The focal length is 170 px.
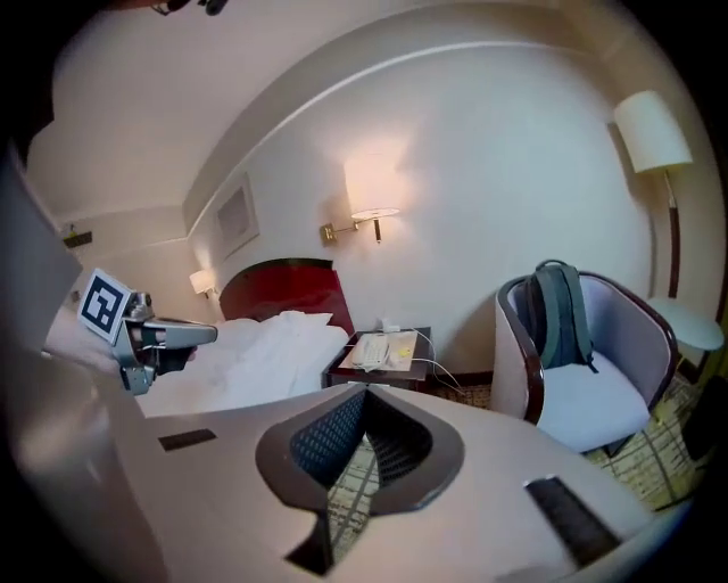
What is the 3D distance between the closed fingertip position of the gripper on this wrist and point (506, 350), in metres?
0.704

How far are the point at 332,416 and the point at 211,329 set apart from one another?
0.815ft

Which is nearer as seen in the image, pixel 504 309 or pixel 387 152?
pixel 504 309

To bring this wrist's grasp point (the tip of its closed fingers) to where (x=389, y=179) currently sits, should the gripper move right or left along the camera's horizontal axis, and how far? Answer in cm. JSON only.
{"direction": "right", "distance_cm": 11.9}

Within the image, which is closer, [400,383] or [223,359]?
[400,383]

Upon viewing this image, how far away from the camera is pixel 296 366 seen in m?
0.757

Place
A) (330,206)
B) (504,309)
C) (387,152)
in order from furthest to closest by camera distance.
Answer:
(330,206) > (387,152) > (504,309)

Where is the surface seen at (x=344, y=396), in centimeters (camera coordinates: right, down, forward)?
(-1.2, 5.6, 8.7)

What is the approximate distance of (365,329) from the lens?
119.5 cm

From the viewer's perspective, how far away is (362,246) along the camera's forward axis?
1.016 metres

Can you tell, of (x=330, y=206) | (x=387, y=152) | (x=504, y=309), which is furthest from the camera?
(x=330, y=206)

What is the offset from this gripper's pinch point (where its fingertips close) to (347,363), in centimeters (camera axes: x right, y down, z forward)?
(-8.3, 29.8, 74.2)

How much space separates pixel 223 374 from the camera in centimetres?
66.1

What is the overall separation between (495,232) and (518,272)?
0.814 ft

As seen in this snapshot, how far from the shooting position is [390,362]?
74.4 cm

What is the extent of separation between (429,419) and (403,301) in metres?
0.986

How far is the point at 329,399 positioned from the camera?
83mm

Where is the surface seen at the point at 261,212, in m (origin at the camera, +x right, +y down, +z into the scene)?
(-0.866, -0.694, 1.226)

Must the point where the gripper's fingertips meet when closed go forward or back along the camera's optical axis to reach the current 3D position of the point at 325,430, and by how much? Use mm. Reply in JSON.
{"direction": "back", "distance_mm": 39}

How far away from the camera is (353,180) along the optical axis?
2.317 ft

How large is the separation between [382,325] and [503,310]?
26.59 inches

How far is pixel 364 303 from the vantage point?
1.132 m

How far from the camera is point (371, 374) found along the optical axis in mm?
730

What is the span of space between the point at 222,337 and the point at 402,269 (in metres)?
1.528

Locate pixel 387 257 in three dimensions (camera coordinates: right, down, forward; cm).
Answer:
(13.0, -21.9, 98.3)

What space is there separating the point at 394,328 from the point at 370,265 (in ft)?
1.348
